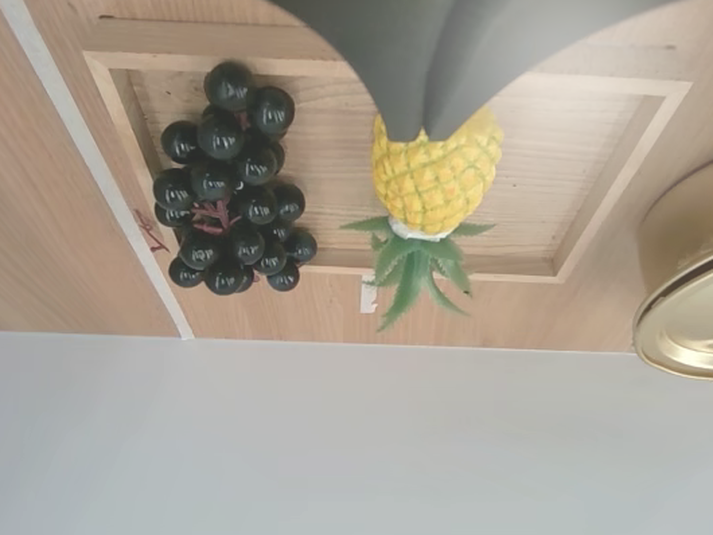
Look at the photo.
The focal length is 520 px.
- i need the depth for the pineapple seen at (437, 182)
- about 0.215 m
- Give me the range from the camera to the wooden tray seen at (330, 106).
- about 0.255 m
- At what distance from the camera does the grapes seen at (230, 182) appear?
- about 0.246 m
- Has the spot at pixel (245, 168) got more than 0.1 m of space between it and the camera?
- yes
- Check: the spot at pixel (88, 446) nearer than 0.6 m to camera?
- yes
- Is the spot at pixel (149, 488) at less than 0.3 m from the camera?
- no
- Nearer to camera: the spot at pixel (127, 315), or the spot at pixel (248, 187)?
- the spot at pixel (248, 187)
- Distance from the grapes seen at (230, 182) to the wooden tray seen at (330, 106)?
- about 0.061 m
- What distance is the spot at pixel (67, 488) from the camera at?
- about 0.408 m
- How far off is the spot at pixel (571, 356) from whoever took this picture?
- about 0.481 m
